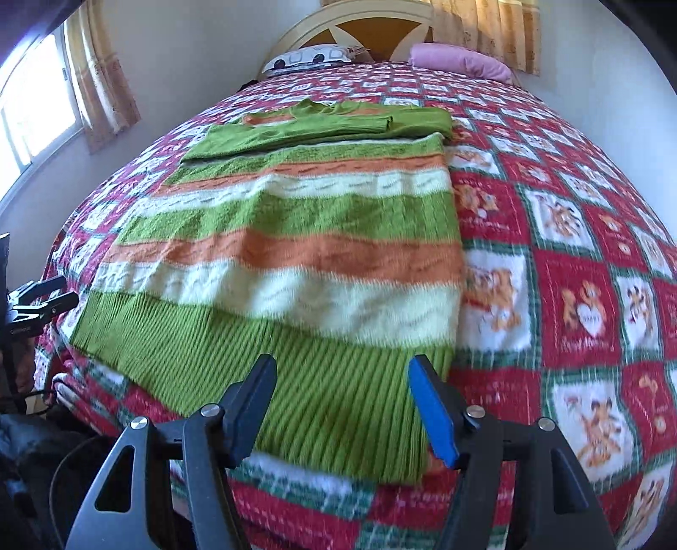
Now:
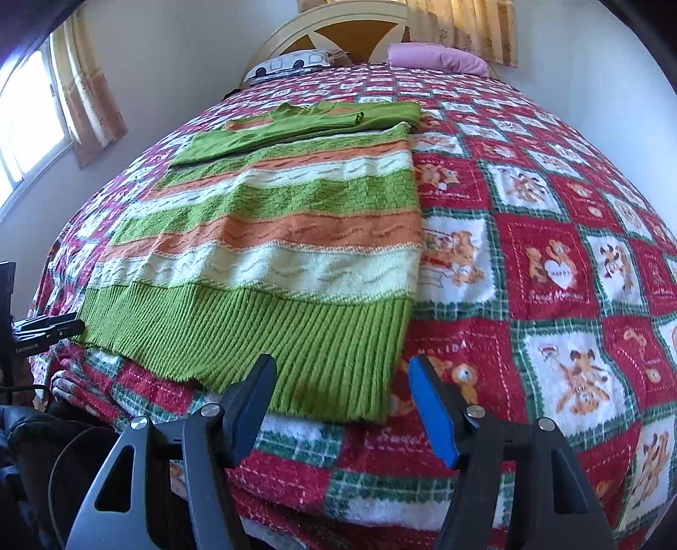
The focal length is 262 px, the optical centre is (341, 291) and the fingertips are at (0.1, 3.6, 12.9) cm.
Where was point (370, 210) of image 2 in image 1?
[408, 237]
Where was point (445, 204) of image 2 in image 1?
[485, 235]
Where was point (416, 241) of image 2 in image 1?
[457, 280]
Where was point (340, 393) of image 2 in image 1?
[376, 452]
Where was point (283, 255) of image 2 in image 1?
[311, 285]
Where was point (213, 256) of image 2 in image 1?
[230, 276]
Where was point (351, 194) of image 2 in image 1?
[386, 216]
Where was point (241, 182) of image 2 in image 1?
[262, 189]
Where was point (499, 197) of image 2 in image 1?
[538, 230]
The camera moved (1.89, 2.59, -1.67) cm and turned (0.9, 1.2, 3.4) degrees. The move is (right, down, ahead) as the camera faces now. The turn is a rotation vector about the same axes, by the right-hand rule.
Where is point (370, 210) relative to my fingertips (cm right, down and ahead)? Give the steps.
In image 1: (408, 237)
Lens distortion: small
With the camera's turn undone = (408, 237) rotated by (-0.9, -1.2, -3.4) degrees = (399, 238)
Shift in x = 399 - 370 = 29 px
Pixels from centre = 399 - 341 = 58 px
Depth = (focal length * move right - pixels from centre * move ahead) / shift = (262 * 1.89 - 58 * (-1.67)) / 29 = (495.18 - (-96.86)) / 29 = 592.04 / 29 = 20.4 cm
Right of the camera: about 2.3 cm
Down from the camera: about -6.6 cm
Offset = (right, down, depth) - fingertips = (2.3, -6.6, 20.4) - (0.1, 3.6, 12.9) = (2.2, -10.2, 7.5) cm
Between the fingers? no
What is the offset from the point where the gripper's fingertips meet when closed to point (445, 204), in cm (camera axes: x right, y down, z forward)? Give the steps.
In image 1: (485, 235)
Lens distortion: too large to triangulate
Depth: about 20.0 cm
Right of the camera: about 8.8 cm
Down from the camera: about -7.4 cm
Offset = (right, down, depth) - fingertips = (8.8, -7.4, 20.0) - (0.1, 3.6, 12.9) = (8.7, -11.0, 7.1) cm
Between the fingers? no
